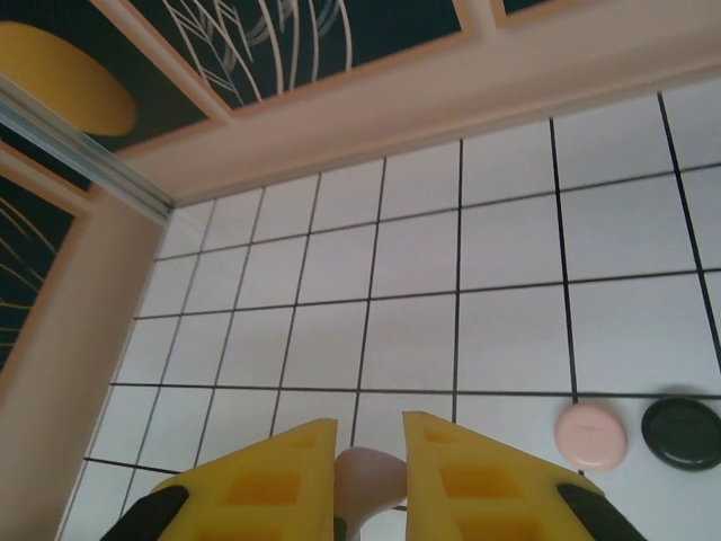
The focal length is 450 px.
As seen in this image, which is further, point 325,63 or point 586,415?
point 325,63

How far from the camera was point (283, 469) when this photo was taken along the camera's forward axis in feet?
0.229

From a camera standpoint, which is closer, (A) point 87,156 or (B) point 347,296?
(B) point 347,296

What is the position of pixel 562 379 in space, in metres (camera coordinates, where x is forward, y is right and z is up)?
(0.368, 0.168, -0.086)

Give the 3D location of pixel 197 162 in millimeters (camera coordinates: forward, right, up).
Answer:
(701, -257, 177)

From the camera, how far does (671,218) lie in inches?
15.05

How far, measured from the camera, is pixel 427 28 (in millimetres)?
448

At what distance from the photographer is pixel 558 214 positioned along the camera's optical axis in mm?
433

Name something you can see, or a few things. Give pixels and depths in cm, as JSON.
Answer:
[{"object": "pink disc", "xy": [592, 437], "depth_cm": 32.3}, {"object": "black disc", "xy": [682, 433], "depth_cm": 30.1}]

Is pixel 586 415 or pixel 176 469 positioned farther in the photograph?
pixel 176 469

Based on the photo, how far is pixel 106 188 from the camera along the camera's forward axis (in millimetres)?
726

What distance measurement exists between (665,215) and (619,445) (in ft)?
0.673

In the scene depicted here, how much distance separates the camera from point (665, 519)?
0.301m

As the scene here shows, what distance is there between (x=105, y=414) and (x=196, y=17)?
0.524m

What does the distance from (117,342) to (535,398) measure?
60.3 cm

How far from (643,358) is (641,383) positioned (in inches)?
0.78

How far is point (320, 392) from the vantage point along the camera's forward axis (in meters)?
0.470

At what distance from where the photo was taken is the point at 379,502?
0.092m
